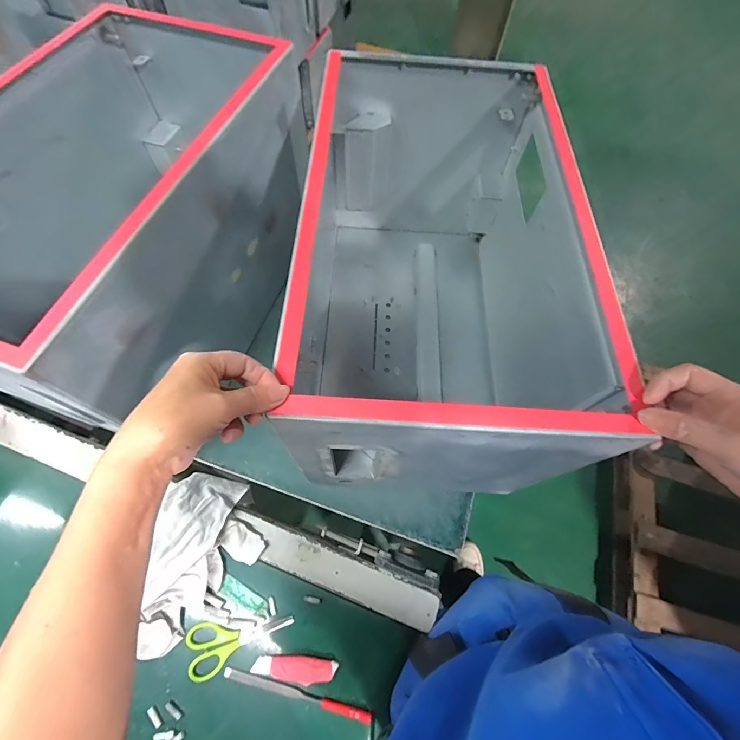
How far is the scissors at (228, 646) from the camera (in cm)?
46.7
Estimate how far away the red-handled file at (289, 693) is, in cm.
44.0
